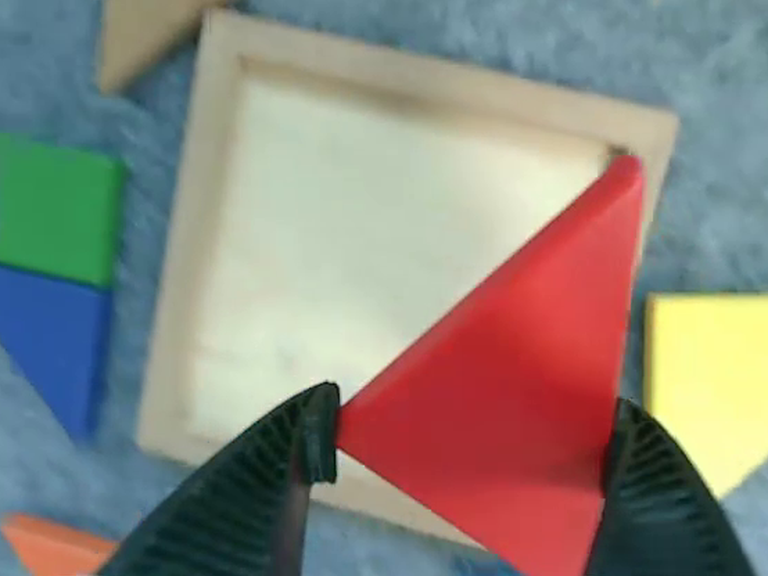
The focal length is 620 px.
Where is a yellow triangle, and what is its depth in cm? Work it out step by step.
Position in the image: (720, 371)
Opposite edges: (736, 294), (736, 488)
Apparent size = 488 - 294 = 194 px
Actual size ≈ 5.0 cm
Depth = focal length * actual size / apparent size = 620 * 5.0 / 194 = 16.0 cm
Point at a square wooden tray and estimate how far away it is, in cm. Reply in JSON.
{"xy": [429, 74], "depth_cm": 15.9}
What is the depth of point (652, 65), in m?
0.159
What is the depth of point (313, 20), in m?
0.166
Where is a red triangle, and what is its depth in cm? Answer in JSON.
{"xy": [526, 385], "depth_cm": 10.6}
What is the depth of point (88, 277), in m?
0.171
